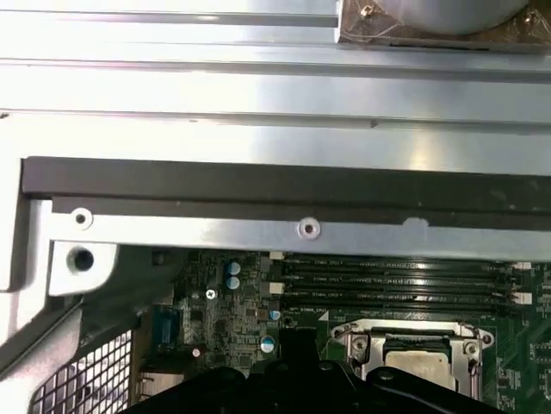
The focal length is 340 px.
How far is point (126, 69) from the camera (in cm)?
25.6
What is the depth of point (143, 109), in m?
0.25
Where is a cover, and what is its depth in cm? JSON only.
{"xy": [356, 342], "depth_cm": 21.0}
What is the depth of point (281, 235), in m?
0.07
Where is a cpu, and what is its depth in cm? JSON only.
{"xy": [419, 366], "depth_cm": 20.6}
